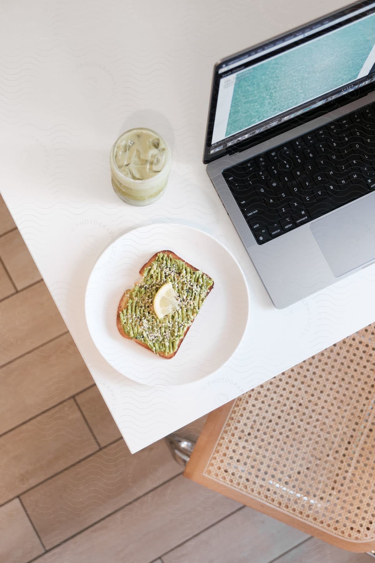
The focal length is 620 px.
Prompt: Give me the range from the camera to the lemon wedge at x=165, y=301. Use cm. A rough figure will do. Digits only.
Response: 85

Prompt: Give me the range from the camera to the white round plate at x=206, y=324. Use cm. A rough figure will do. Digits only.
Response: 86

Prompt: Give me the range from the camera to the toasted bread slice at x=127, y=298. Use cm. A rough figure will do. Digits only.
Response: 84

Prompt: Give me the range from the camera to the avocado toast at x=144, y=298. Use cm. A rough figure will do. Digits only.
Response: 85

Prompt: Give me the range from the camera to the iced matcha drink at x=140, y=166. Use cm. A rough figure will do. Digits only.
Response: 81

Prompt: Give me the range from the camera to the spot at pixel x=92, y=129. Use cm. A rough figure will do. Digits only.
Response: 87

